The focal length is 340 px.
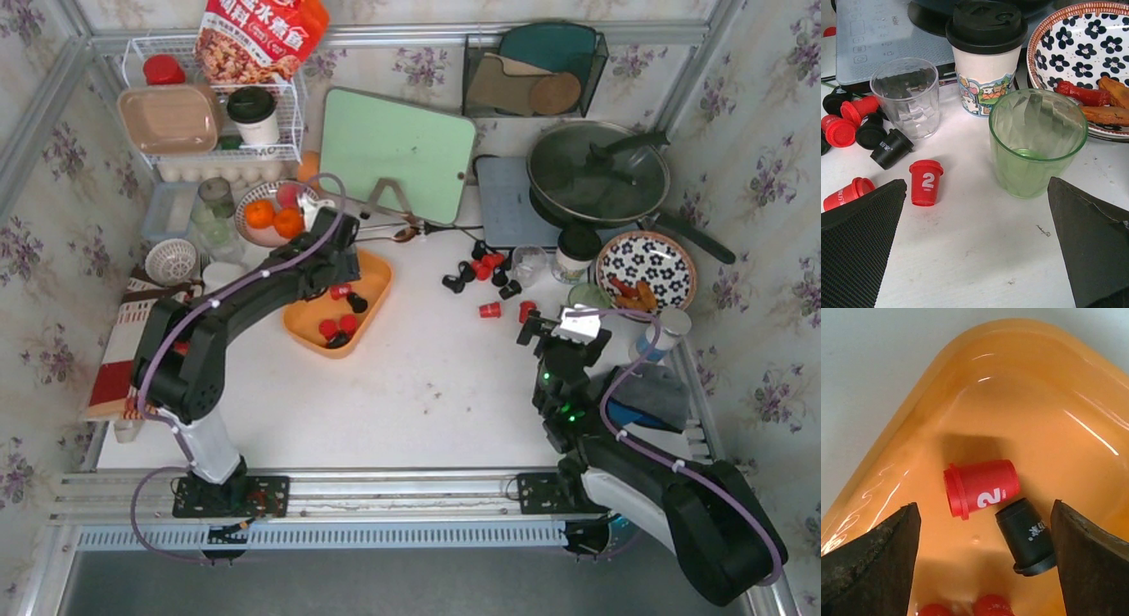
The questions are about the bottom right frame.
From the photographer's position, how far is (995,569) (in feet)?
0.76

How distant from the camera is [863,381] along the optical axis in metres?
0.22

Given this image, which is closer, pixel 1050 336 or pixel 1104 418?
pixel 1050 336

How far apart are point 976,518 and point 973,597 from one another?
57mm

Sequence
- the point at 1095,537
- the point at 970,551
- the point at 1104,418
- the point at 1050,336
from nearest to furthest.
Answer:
1. the point at 1095,537
2. the point at 1050,336
3. the point at 1104,418
4. the point at 970,551

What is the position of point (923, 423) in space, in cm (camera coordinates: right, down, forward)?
(-3.2, -2.4, 20.9)

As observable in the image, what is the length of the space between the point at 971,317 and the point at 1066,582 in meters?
0.17

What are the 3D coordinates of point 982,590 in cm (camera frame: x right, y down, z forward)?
(0.5, 8.9, 23.4)

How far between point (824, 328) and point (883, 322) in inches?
1.55

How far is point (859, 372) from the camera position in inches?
8.66

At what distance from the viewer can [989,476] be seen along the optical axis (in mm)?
201

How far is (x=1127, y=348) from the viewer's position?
227 mm

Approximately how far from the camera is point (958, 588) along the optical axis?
233 mm

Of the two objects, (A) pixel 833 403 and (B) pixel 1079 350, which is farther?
(A) pixel 833 403

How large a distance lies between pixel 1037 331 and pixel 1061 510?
0.281 ft

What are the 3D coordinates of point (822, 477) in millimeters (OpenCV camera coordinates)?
(-105, 11, 225)

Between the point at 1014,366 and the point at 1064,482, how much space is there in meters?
0.08

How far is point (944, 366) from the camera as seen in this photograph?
159mm

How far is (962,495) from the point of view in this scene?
0.20m

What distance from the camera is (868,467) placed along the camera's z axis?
0.16 metres

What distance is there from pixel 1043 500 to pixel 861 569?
0.536 feet

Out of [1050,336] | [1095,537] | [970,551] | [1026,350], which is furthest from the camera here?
[970,551]
